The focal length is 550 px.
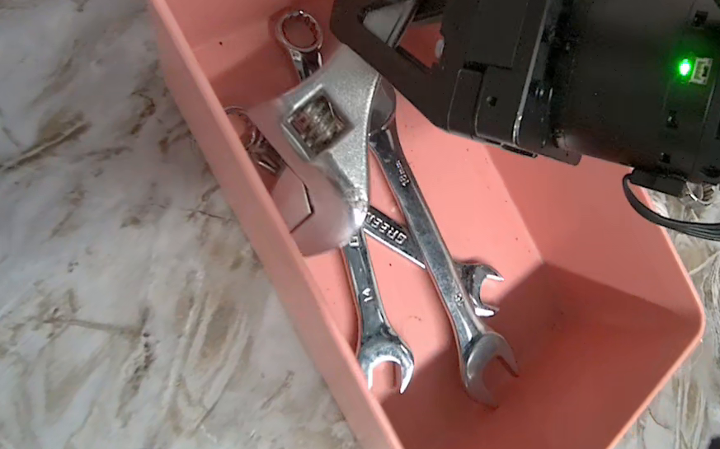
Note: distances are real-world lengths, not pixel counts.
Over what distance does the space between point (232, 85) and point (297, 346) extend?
11.5cm

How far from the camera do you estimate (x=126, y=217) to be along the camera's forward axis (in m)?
0.243

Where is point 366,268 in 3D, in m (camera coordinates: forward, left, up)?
(0.267, -0.005, -0.018)

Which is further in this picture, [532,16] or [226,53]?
[226,53]

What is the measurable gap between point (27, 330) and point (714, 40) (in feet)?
0.819

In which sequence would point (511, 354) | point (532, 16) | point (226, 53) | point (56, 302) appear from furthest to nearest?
point (511, 354)
point (226, 53)
point (56, 302)
point (532, 16)

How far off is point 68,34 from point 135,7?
2.8 cm

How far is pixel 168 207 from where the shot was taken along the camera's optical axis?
24.9 cm

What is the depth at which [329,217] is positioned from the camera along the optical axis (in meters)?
0.244

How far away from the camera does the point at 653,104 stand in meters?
0.146

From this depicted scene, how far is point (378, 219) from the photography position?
27.4 cm

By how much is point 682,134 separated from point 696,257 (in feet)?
0.892

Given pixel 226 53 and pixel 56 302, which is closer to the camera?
pixel 56 302

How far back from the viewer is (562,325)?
309mm

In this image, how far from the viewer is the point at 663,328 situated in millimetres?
256

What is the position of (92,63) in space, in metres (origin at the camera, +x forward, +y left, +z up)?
(0.242, 0.108, 0.064)

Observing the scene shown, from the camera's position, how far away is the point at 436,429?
281 mm

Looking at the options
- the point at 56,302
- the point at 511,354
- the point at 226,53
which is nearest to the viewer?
the point at 56,302

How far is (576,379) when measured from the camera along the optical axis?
0.882ft

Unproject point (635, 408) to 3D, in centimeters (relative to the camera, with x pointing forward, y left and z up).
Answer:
(22.8, -11.7, -7.2)

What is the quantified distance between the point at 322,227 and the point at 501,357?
0.120 m

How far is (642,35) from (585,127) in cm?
3.0
